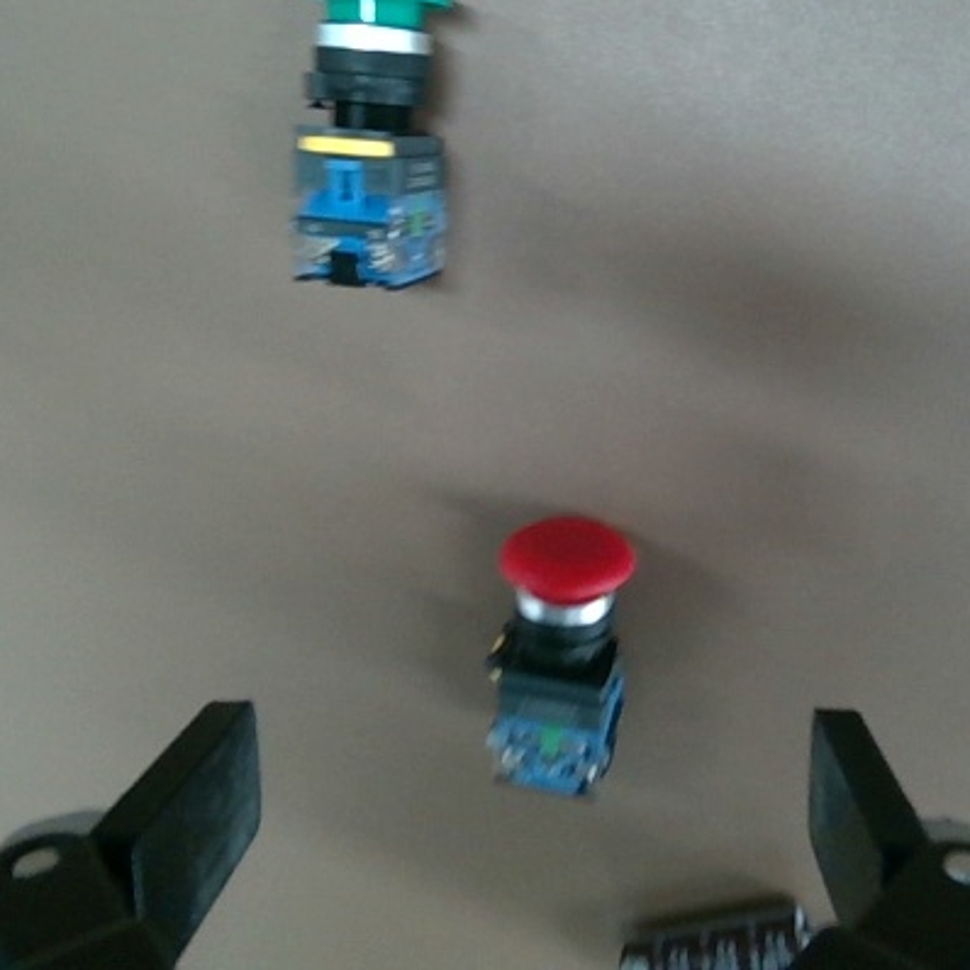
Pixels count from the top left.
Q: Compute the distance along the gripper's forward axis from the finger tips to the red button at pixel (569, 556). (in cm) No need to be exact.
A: Close to 11cm.
